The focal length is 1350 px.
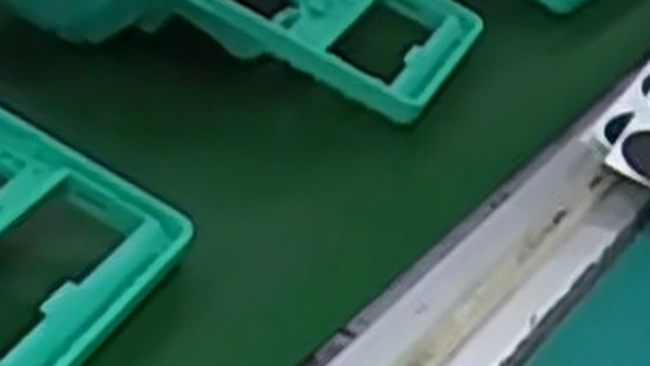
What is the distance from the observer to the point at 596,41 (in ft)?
1.745

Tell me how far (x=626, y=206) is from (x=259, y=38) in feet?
0.446

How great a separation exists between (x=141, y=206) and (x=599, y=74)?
0.217m

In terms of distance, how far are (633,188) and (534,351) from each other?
0.080 meters

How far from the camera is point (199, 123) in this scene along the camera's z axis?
17.83 inches

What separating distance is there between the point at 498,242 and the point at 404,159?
0.216ft

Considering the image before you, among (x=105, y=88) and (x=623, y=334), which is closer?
(x=623, y=334)

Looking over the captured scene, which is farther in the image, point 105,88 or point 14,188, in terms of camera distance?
point 105,88

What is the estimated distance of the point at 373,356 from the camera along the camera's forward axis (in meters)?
0.341

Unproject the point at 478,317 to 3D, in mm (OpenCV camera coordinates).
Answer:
(40, 35, 352)

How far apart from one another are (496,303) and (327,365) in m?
0.049

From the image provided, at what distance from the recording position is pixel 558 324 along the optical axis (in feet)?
1.156

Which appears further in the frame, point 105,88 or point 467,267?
point 105,88

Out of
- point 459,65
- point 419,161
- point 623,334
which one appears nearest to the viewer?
point 623,334

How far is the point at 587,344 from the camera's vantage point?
345 millimetres

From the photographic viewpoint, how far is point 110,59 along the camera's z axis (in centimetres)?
47.6

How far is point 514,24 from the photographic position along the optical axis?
1.762 ft

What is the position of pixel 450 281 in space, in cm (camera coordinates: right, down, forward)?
(3.4, 2.7, 36.7)

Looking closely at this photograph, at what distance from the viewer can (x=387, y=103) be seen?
1.458ft

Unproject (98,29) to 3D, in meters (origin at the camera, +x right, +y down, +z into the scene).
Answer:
(-0.080, -0.054, 0.485)

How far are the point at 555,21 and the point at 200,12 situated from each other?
6.14 inches

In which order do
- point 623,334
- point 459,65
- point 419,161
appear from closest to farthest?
point 623,334 < point 419,161 < point 459,65

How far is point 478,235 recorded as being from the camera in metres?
0.391
